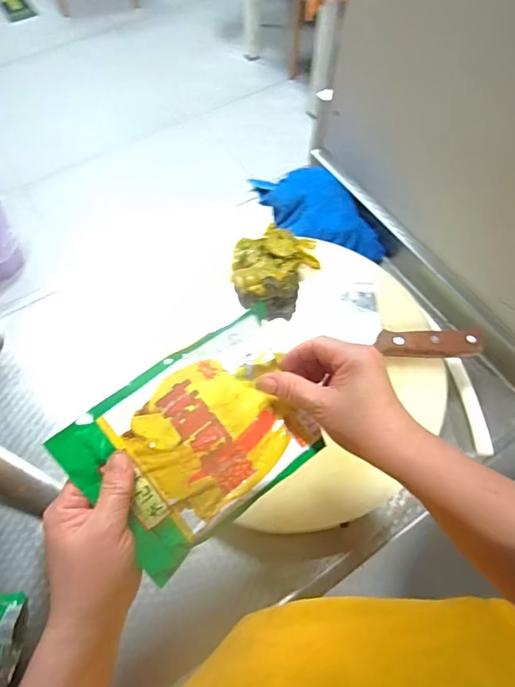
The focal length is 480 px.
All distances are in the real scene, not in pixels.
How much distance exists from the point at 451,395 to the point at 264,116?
6.470ft

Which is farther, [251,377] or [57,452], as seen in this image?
[251,377]

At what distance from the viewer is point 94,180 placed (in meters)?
2.140

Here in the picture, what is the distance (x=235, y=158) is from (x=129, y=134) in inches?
20.78

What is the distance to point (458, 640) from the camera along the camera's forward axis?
223 millimetres

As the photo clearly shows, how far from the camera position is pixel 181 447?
363 millimetres

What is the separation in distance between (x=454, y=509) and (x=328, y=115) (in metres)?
0.565

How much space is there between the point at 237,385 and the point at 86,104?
2296mm

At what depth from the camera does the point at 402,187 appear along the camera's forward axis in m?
0.651

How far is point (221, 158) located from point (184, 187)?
224 millimetres

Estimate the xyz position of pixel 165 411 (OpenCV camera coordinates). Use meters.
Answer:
(-0.070, 0.052, 0.364)

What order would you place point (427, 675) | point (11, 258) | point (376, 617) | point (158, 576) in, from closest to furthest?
point (427, 675), point (376, 617), point (158, 576), point (11, 258)

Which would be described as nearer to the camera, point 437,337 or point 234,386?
point 234,386

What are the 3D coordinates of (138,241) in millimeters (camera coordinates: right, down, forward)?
(-582, -500, 2334)

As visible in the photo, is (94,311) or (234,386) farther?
(94,311)

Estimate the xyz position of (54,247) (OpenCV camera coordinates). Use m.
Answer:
(-0.924, -0.439, 2.168)

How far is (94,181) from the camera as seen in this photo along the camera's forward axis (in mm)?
2143

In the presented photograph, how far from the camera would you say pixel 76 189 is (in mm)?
2124

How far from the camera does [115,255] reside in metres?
2.316

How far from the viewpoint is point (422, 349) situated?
1.839 ft

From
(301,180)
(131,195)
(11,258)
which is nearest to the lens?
(301,180)

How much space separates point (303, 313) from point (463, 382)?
0.722 ft

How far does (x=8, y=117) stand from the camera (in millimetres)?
2083
